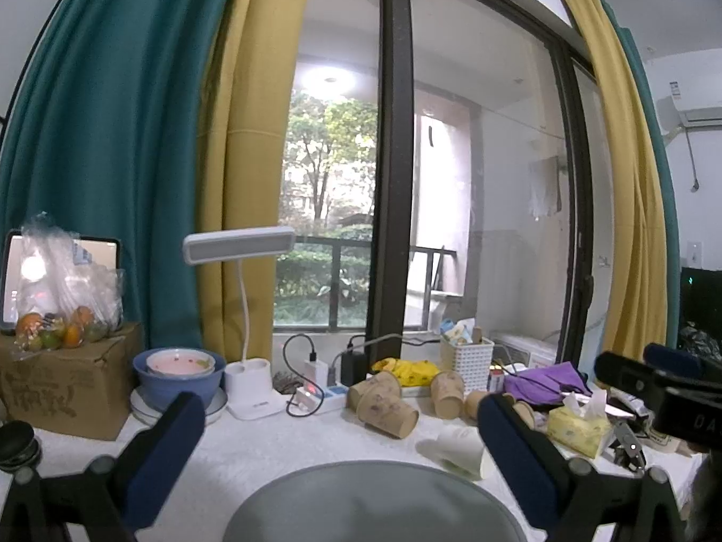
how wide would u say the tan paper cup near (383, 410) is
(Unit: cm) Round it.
Around 6 cm, I'd say.

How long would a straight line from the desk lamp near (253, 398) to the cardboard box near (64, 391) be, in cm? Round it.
Around 33 cm, point to point.

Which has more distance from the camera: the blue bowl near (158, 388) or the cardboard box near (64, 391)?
The blue bowl is farther.

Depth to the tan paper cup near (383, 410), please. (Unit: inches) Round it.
It's 19 in away.

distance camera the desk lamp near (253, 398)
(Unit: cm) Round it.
Close to 56 cm.

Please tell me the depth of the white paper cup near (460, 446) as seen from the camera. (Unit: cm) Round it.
Depth: 38 cm.

